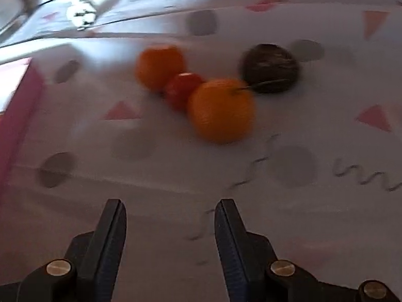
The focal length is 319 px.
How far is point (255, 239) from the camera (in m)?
0.09
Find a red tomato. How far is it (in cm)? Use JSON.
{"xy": [182, 89], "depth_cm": 21.3}
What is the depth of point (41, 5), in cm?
46.1
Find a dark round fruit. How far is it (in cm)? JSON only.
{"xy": [271, 67], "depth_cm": 21.5}
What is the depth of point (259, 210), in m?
0.16
